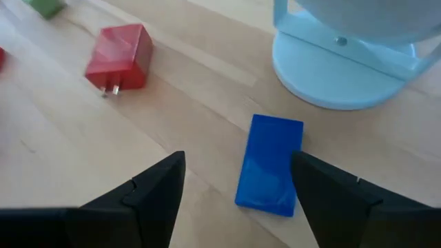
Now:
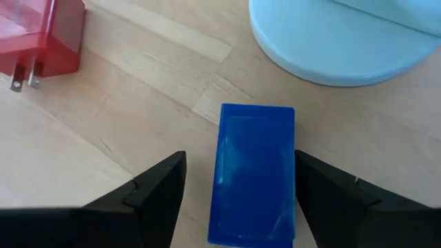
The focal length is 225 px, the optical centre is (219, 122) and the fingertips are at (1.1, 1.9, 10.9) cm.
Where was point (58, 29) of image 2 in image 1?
[138, 57]
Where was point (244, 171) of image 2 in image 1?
[263, 162]
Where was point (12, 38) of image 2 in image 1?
[111, 61]
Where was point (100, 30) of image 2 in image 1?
[161, 60]
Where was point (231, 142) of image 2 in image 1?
[256, 141]
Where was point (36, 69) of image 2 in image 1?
[120, 83]
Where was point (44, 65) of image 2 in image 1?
[123, 82]
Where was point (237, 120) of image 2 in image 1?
[261, 126]
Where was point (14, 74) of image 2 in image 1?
[105, 86]
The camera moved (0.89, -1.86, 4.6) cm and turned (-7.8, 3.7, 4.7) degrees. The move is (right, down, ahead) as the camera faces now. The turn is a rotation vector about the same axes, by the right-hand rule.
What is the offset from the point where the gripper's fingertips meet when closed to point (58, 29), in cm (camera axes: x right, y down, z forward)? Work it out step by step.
In image 1: (138, 57)
Lens distortion: small
Without the rotation = (138, 57) rotated by (7.8, -3.7, -4.7) degrees = (110, 28)
Disparity in x = 110 - 58 = 52 px
Pixels from centre = 110 - 219 = -109 px
Depth = (focal length · move right - pixels from centre · move ahead) / disparity = (225 · 0.89 - (-109) · 4.6) / 52 = (200.25 - (-501.4)) / 52 = 701.65 / 52 = 13.5 cm
Right of the camera ≈ -9.8 cm
Down from the camera ≈ -5.7 cm
Offset = (right, down, depth) - fingertips = (-9.8, -5.7, 13.5) - (1.1, 1.9, 10.9) = (-10.9, -7.6, 2.6) cm
Between the fingers? no
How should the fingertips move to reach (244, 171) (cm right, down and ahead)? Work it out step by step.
In image 1: (263, 162)
Lens distortion: small
Without the rotation = (263, 162) rotated by (7.8, -3.7, -4.7) degrees = (249, 128)
Disparity in y = 128 - 171 = -43 px
Pixels from centre = 128 - 122 = 6 px
Depth = (focal length · move down - pixels from centre · move ahead) / disparity = (225 · (-1.86) - 6 · 4.6) / (-43) = (-418.5 - 27.6) / (-43) = -446.1 / (-43) = 10.4 cm
Right of the camera = (x - centre x) · depth / focal length = (244 - 219) · 10.4 / 225 = 1.2 cm
Down from the camera = (y - centre y) · depth / focal length = (171 - 122) · 10.4 / 225 = 2.3 cm
Offset = (right, down, depth) - fingertips = (1.2, 2.3, 10.4) - (1.1, 1.9, 10.9) = (0.1, 0.4, -0.5) cm
Between the fingers? yes
